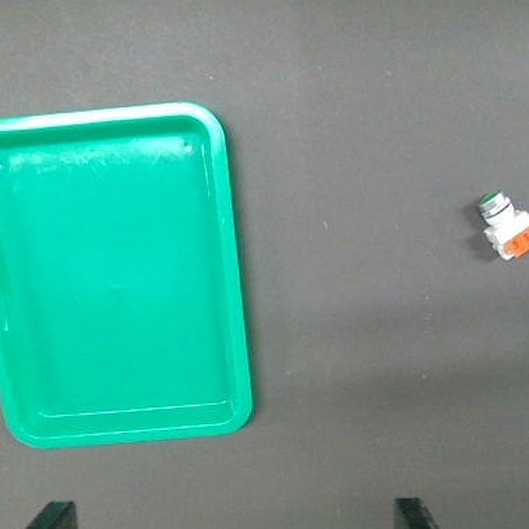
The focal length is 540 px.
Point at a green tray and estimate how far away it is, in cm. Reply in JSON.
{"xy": [95, 214], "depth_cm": 54.3}
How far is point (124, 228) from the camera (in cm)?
54.7
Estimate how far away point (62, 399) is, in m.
0.598
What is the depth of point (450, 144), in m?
0.528
